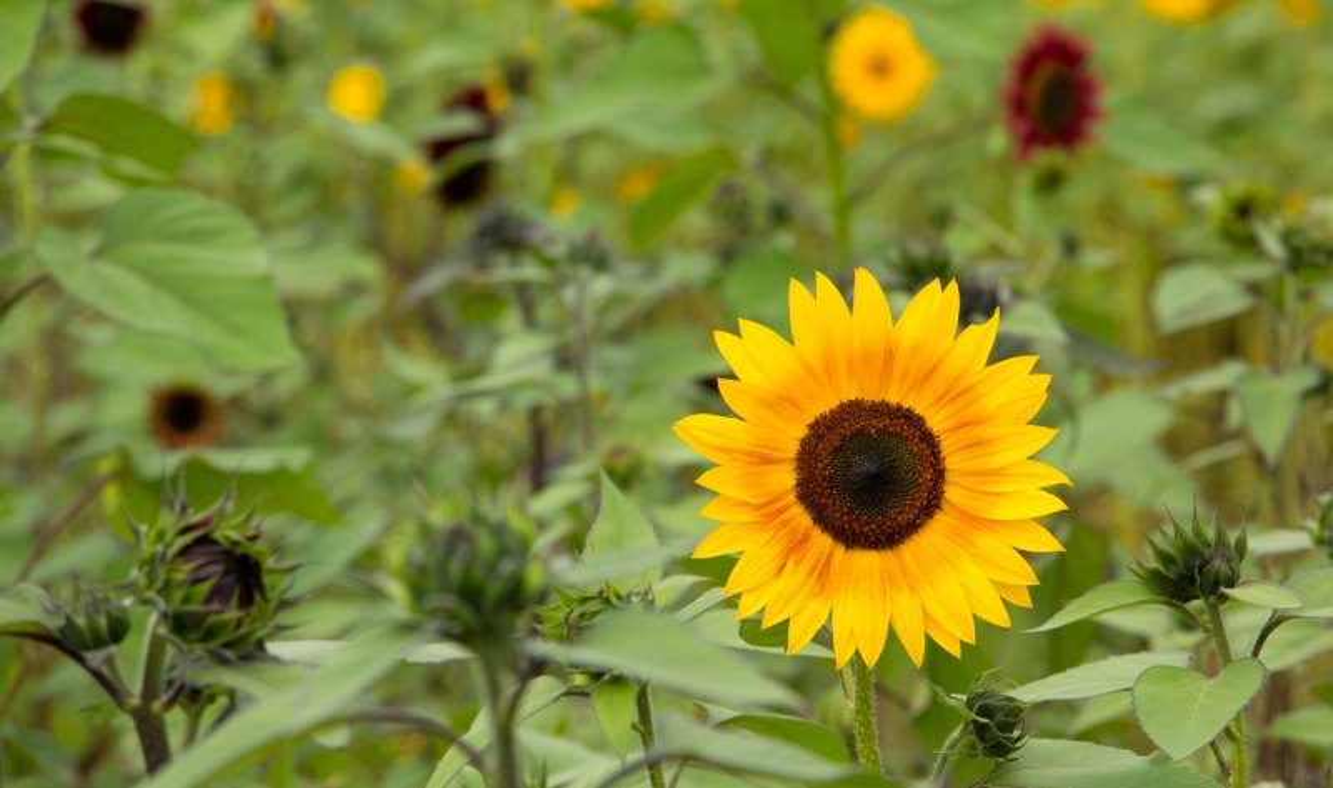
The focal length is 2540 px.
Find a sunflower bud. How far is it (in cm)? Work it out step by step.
Location: (475, 582)
Edges: (409, 565), (540, 597)
Apparent size = sqrt((540 - 409)^2 + (597 - 565)^2) = 135 px
Physical size ≈ 4.3 cm
Depth = focal length * physical size / apparent size = 2540 * 4.3 / 135 = 80.9 cm
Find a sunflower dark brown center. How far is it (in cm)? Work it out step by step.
Location: (870, 473)
Edges: (820, 415), (917, 530)
Apparent size = sqrt((917 - 820)^2 + (530 - 415)^2) = 150 px
Physical size ≈ 5.7 cm
Depth = focal length * physical size / apparent size = 2540 * 5.7 / 150 = 96.5 cm
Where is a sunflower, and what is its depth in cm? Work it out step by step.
Location: (875, 470)
Edges: (798, 284), (952, 653)
Apparent size = sqrt((952 - 798)^2 + (653 - 284)^2) = 400 px
Physical size ≈ 15.2 cm
Depth = focal length * physical size / apparent size = 2540 * 15.2 / 400 = 96.5 cm
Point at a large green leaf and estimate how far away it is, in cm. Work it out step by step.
Location: (670, 660)
Edges: (537, 643), (793, 693)
Apparent size = sqrt((793 - 537)^2 + (693 - 643)^2) = 261 px
Physical size ≈ 7.9 cm
Depth = focal length * physical size / apparent size = 2540 * 7.9 / 261 = 76.9 cm
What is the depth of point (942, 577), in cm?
96.2
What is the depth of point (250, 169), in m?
2.314
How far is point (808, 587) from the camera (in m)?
0.962
